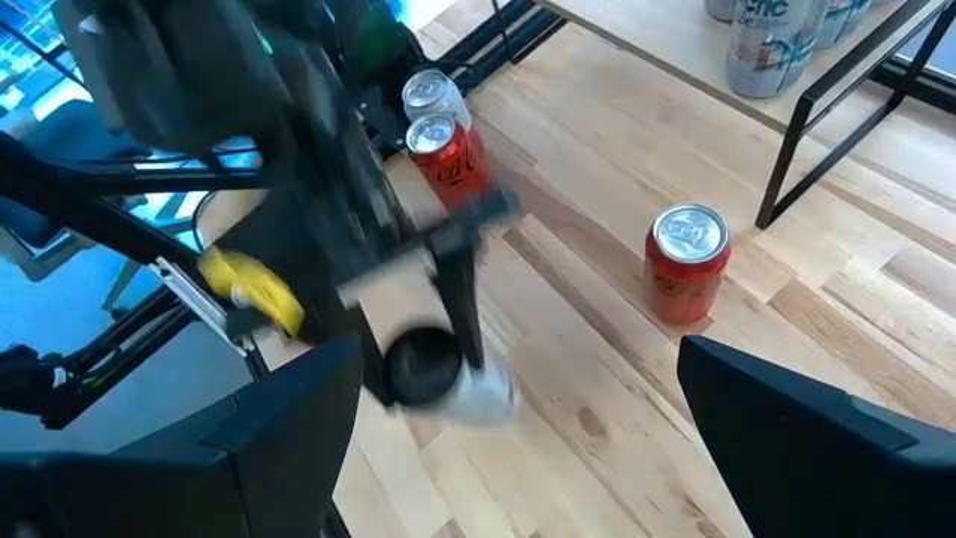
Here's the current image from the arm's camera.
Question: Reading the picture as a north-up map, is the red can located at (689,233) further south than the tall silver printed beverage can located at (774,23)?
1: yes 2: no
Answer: 1

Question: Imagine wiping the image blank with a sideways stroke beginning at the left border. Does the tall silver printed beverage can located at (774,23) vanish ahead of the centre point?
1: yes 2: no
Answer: 2

